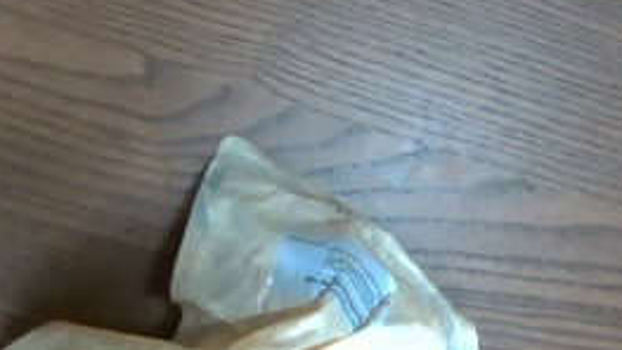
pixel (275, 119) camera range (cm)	35
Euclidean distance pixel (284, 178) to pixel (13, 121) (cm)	12
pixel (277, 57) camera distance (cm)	35
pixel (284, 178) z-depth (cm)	34
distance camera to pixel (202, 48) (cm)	35
